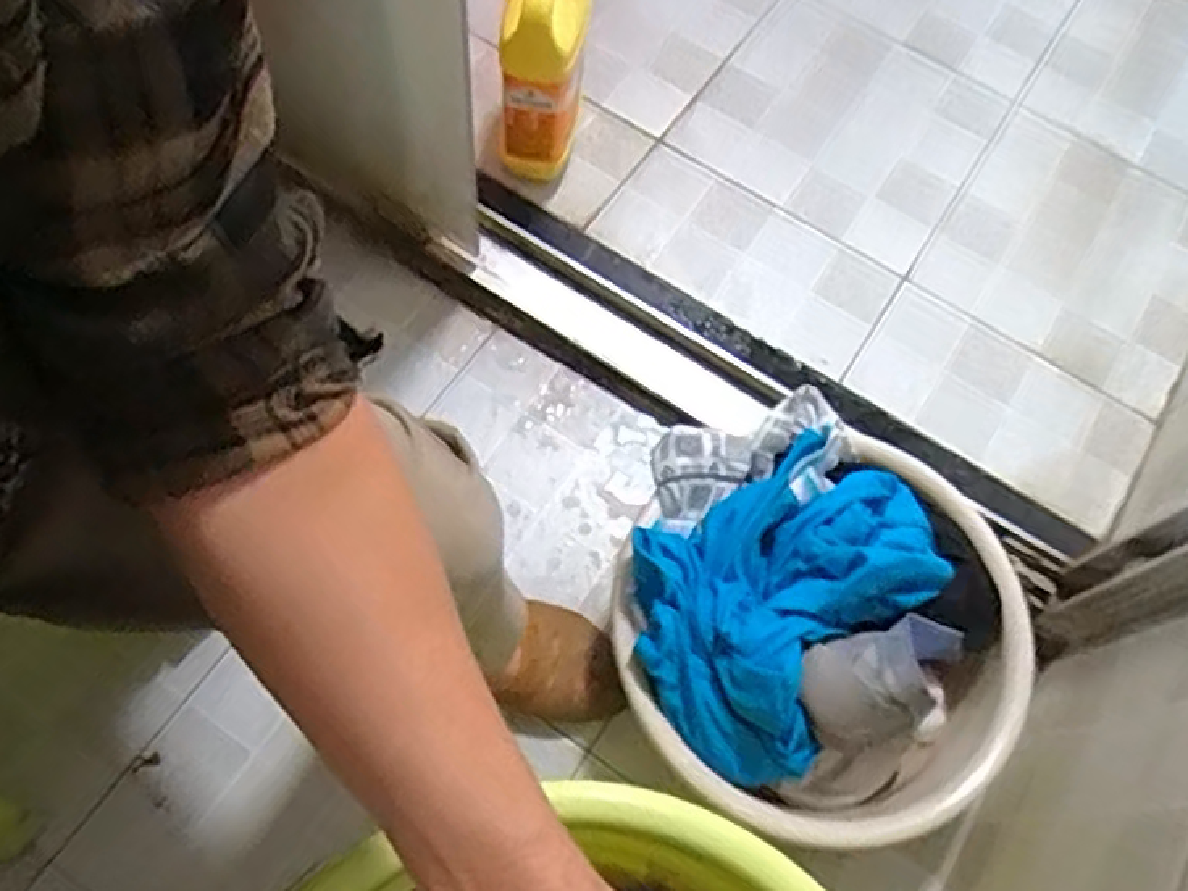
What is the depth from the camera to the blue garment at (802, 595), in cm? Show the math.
Edge pixels: (886, 472), (684, 741)
Physical size across the line of sight ≈ 24.6 cm
Apparent size = √((886 - 684)² + (741 - 472)²) = 336 px
Focal length ≈ 930 px
Distance = focal length × physical size / apparent size = 930 × 24.6 / 336 = 68.1 cm
